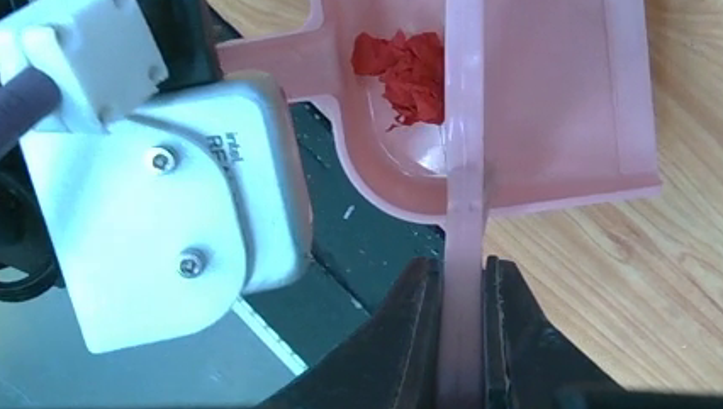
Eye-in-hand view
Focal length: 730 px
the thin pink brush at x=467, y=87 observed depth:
0.169 m
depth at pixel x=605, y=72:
0.276 m
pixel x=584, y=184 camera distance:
0.277 m
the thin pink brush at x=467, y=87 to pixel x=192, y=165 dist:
0.067 m
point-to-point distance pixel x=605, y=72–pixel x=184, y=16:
0.193 m
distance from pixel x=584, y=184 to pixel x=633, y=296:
0.083 m
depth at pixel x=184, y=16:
0.132 m
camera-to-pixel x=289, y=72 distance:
0.276 m
